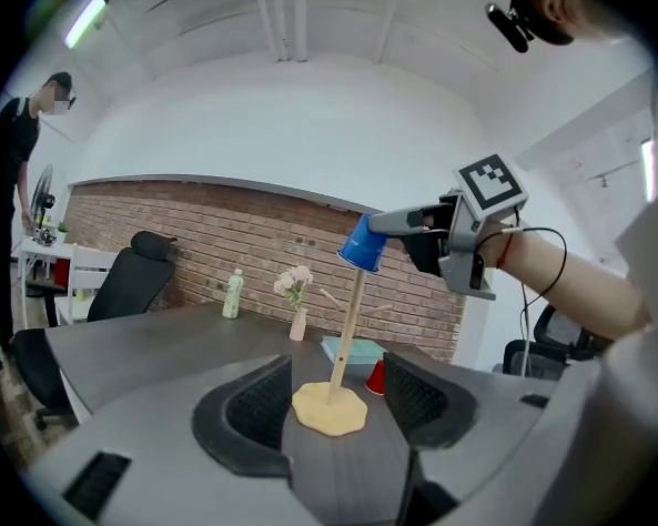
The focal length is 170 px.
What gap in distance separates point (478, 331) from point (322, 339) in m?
0.920

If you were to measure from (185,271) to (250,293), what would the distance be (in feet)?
1.565

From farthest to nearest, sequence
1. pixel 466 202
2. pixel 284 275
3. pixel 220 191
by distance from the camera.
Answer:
pixel 220 191 > pixel 284 275 > pixel 466 202

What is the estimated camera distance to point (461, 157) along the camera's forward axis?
2.874 ft

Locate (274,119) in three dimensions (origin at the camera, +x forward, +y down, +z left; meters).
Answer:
(0.856, -0.909, 0.352)

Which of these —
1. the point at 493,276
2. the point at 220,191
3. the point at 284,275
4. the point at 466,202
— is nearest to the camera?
the point at 466,202

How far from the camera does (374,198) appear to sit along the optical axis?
81.4 centimetres

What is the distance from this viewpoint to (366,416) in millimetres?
270

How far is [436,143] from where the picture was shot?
877mm

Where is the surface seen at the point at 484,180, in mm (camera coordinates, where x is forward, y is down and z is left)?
(118, -84, -152)

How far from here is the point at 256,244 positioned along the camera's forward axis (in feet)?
2.981

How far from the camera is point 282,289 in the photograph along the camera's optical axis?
585 millimetres

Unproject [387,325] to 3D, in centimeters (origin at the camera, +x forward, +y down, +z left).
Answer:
(87.7, 35.6, -33.2)

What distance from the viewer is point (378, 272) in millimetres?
910

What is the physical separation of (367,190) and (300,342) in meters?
0.789

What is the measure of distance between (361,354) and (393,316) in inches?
16.58

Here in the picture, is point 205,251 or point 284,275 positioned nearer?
point 284,275

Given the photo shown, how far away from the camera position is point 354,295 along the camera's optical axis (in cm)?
31.1

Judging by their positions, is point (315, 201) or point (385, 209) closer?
point (385, 209)

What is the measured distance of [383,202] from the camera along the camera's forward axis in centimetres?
81.3

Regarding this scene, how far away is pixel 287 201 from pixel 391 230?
872 millimetres

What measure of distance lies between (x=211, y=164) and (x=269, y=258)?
677 millimetres

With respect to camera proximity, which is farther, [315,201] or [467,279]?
[315,201]
